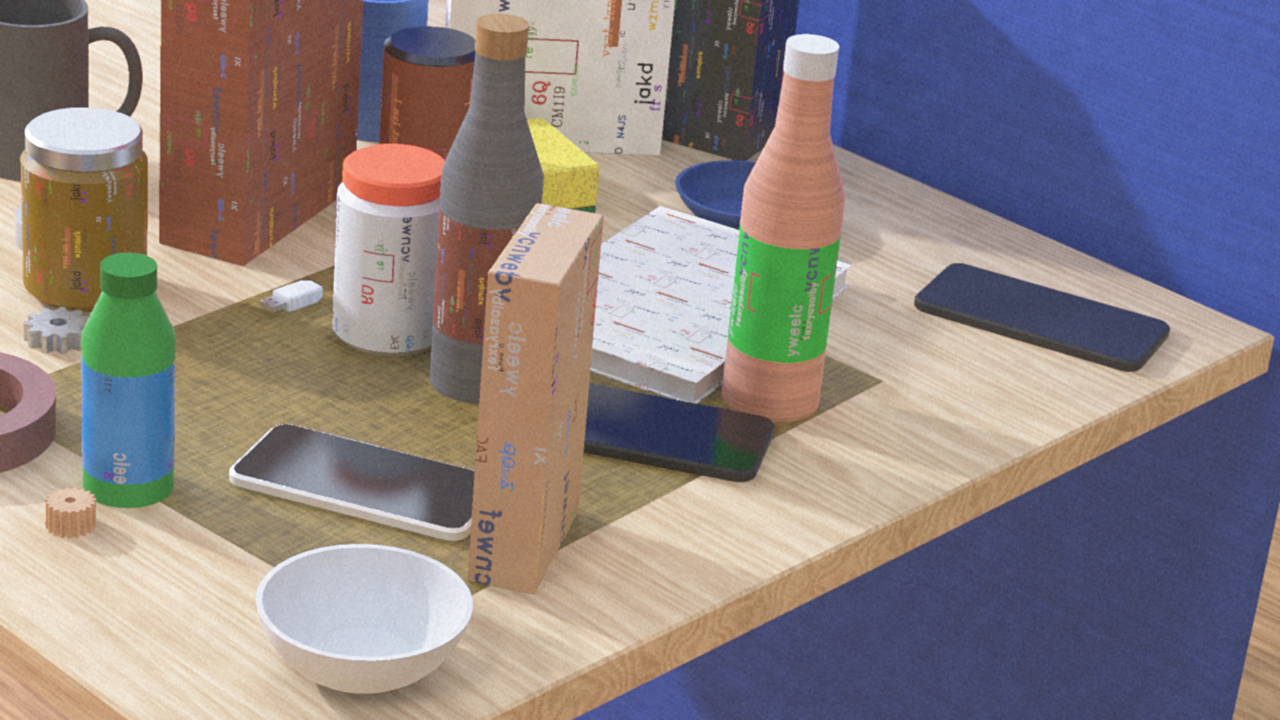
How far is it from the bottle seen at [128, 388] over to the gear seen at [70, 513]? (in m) 0.07 m
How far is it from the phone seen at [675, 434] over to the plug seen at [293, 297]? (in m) 0.28 m
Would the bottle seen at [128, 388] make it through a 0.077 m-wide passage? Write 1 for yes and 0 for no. 1
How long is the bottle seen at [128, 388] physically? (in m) 0.14 m
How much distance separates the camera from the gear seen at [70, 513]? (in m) 1.48 m
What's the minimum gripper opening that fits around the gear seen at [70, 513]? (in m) 0.03 m
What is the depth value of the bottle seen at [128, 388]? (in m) 1.49 m
